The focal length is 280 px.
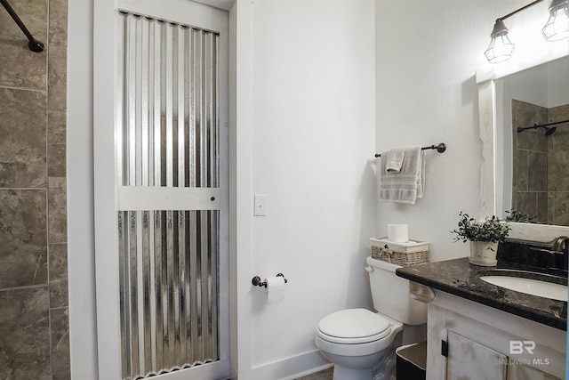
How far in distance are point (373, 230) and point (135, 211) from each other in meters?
1.62

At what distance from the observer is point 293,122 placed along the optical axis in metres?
1.84

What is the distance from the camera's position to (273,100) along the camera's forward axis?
177 cm

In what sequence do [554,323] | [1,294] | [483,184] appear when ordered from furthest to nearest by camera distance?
[483,184] > [1,294] > [554,323]

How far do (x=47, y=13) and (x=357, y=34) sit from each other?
183 cm

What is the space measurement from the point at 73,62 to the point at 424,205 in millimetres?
2055

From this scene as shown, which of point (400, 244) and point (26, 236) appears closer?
point (26, 236)

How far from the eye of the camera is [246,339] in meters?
1.66

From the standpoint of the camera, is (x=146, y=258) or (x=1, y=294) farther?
(x=146, y=258)

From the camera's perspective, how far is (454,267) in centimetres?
125

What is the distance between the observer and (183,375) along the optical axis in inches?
64.2

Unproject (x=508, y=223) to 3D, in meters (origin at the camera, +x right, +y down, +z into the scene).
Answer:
(1.08, 0.16, 1.36)

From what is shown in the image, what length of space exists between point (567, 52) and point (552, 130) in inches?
13.3

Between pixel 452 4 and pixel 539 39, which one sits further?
pixel 452 4

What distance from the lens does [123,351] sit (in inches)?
59.1

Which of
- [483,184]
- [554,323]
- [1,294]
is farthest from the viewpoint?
[483,184]

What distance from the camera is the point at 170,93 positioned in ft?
5.32

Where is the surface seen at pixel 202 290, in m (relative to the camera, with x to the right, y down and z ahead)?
(-0.49, 0.60, 1.70)

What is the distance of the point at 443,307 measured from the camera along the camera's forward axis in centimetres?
106

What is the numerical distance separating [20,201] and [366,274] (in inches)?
80.4

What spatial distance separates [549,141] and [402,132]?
792mm

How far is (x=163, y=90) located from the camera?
1606mm

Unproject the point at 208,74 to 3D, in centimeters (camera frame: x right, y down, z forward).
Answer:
(-47, -71, 173)
